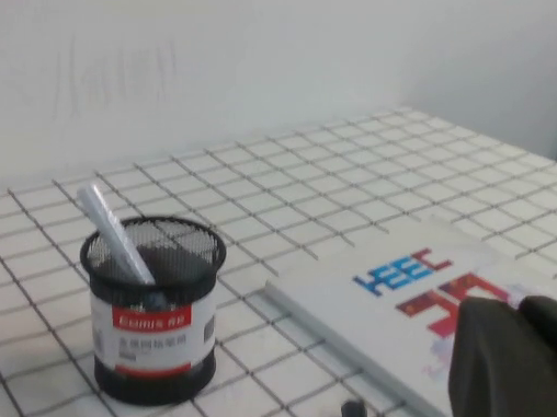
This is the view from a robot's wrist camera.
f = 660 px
> Looking at this photo, is the surface at [373, 109] farther from the camera than the surface at [170, 32]? Write 1 for yes and 0 for no.
1
> Less than 50 cm from the camera: is that where the surface at [34, 175] is? Write 1 for yes and 0 for no.
0
> From this vantage point, how far off is the surface at [334, 178] in cm?
74.9 cm.
